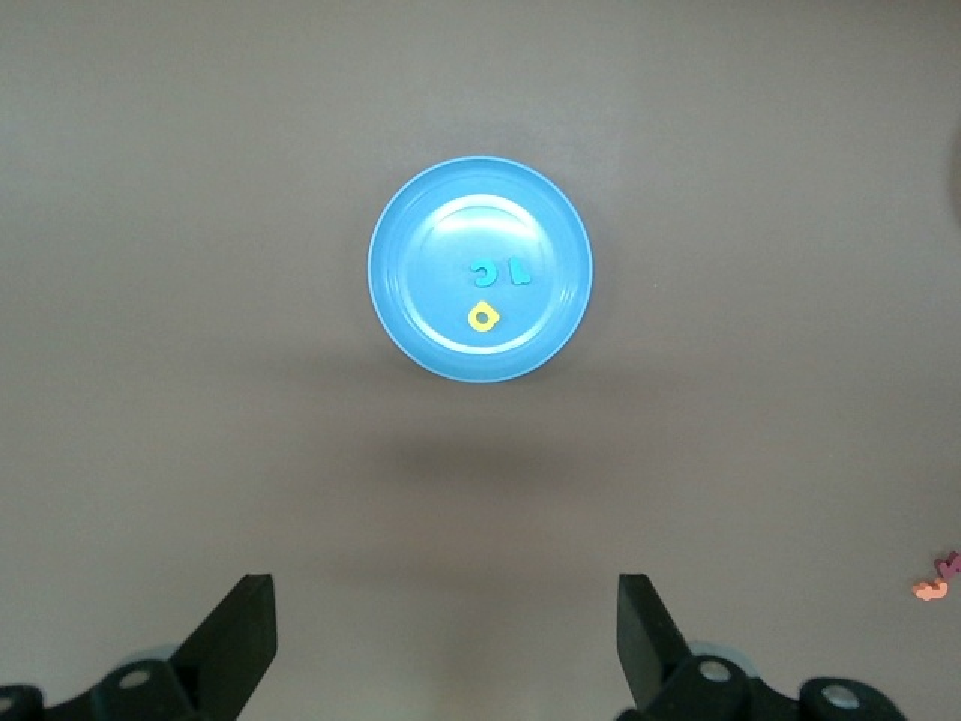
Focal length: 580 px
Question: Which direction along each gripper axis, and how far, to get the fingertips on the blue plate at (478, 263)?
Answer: 0.1 inches to the right, then 4.9 inches up, then 14.8 inches forward

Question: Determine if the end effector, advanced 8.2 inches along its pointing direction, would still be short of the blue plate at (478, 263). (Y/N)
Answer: Y

